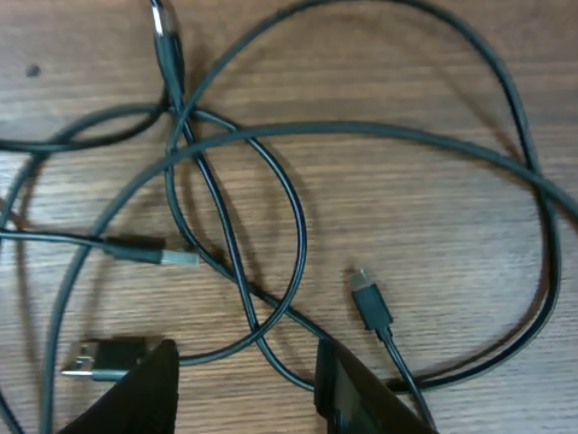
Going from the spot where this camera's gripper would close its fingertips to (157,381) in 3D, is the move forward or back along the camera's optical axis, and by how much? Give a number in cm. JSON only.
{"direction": "back", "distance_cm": 2.4}

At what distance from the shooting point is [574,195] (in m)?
0.168

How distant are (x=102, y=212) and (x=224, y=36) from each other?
8.3 cm

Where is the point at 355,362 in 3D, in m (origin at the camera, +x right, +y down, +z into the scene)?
(0.013, 0.030, 0.081)

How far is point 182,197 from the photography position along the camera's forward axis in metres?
0.148

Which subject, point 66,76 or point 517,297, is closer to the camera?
point 66,76

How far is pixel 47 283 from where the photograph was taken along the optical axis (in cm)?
14.2

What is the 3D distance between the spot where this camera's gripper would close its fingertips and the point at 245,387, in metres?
0.067

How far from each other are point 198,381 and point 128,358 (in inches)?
1.13

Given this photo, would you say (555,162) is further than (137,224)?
Yes

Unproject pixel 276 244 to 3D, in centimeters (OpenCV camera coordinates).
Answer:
(-0.5, 1.1, 15.3)

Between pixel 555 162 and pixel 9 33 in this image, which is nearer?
pixel 9 33

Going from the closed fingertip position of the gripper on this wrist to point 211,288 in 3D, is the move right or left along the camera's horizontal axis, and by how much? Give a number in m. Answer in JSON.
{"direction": "left", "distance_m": 0.022}

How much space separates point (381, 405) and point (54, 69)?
0.156 metres

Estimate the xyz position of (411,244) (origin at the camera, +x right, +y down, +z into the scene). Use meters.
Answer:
(0.048, 0.011, 0.159)

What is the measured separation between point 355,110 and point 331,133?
0.013 metres

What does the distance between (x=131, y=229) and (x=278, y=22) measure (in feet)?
0.323

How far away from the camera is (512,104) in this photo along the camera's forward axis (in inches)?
6.37

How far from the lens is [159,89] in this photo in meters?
0.146

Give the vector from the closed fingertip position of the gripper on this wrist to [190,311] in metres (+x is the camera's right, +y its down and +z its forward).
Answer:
(-0.029, 0.002, 0.055)

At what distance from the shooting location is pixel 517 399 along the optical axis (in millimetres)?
166

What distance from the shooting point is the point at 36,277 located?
5.58 inches

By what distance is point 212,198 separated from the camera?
0.149 metres

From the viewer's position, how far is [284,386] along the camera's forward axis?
0.154 metres
